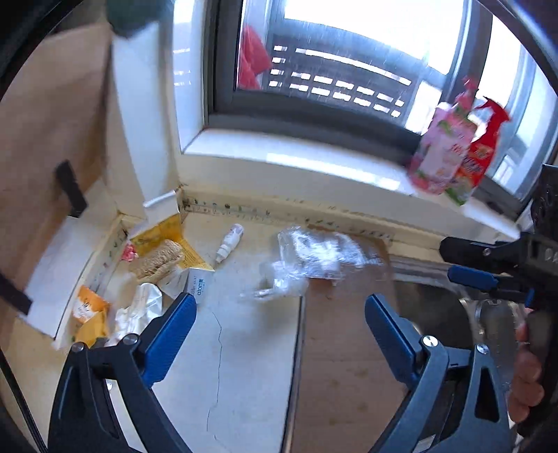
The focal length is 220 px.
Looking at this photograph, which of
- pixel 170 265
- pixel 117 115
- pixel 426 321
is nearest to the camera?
pixel 117 115

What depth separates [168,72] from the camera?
22.4 centimetres

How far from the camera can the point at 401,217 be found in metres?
0.376

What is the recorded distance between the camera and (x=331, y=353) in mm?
251

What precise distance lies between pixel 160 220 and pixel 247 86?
332 mm

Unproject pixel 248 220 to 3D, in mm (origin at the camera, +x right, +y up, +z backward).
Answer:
(-56, 29, -402)

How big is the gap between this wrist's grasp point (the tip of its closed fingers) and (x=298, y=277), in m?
0.152

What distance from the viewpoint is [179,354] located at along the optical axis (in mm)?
235

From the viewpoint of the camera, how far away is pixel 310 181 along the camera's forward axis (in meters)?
0.351

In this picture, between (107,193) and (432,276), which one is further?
(432,276)

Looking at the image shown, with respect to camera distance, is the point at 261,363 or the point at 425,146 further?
the point at 425,146

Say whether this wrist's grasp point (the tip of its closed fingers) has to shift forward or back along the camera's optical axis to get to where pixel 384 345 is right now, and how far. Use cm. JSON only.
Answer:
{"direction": "back", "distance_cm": 5.1}

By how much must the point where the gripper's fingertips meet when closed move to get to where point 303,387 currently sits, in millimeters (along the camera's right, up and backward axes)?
(32, -155, -89)

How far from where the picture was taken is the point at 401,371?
0.061 m

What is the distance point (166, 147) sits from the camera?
31.2cm

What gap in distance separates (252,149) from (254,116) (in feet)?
0.338

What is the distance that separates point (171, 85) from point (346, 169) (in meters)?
0.331

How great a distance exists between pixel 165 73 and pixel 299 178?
0.938 ft

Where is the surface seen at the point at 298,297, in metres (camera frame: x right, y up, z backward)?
(0.030, -0.092, -0.313)

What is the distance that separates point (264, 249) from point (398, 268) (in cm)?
26.6

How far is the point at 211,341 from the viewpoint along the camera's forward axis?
0.255m

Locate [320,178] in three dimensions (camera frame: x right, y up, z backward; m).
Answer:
(0.071, 0.096, -0.345)

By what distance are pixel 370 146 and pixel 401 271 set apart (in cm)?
26.6

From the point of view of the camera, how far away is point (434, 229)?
38.2cm

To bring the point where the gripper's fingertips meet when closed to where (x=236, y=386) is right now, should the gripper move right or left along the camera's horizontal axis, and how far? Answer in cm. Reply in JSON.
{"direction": "left", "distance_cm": 5.2}

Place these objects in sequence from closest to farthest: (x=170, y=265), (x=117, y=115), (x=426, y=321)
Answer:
(x=117, y=115), (x=170, y=265), (x=426, y=321)
